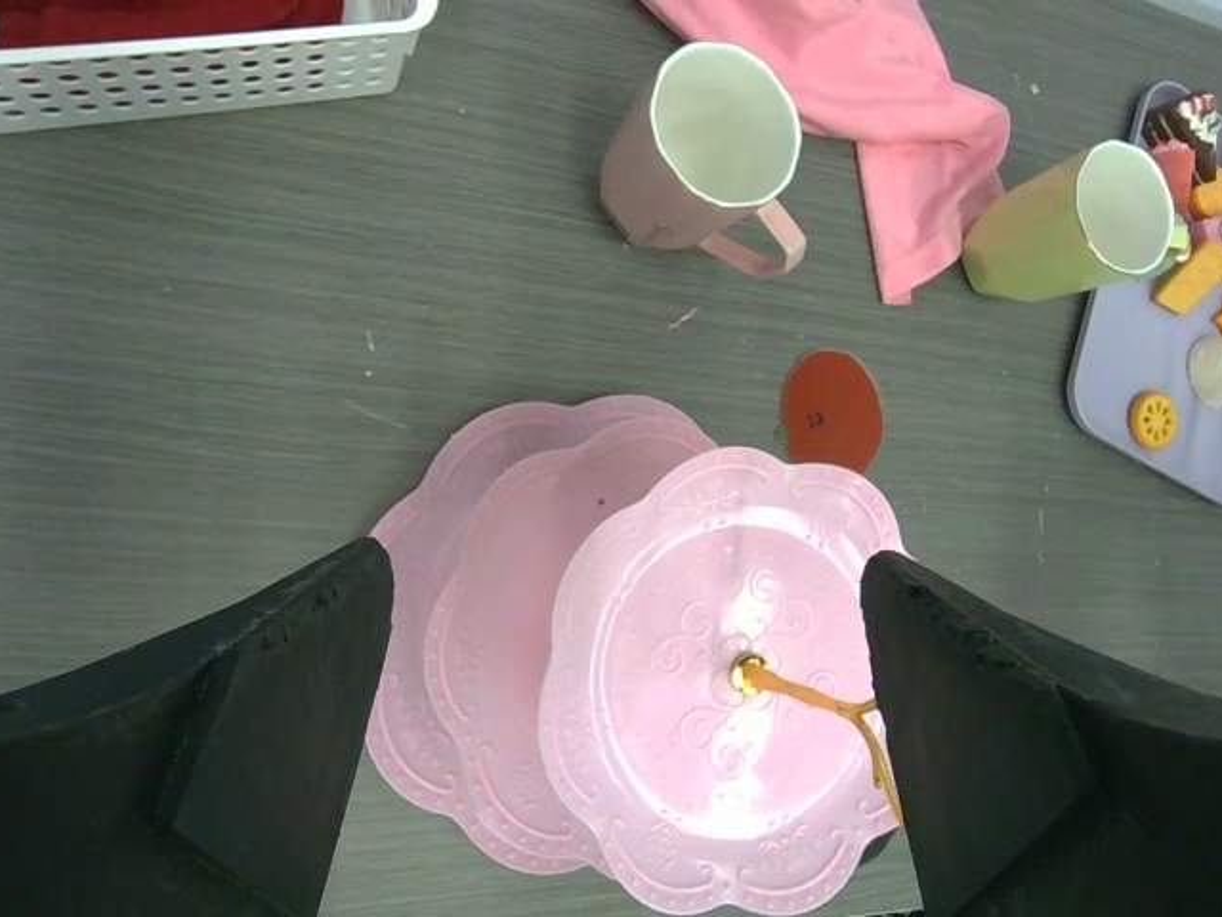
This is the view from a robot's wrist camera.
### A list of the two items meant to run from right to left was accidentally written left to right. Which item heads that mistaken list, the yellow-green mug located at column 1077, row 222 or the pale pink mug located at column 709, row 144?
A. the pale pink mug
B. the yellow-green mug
A

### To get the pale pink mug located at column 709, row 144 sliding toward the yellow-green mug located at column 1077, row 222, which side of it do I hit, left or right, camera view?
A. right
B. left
B

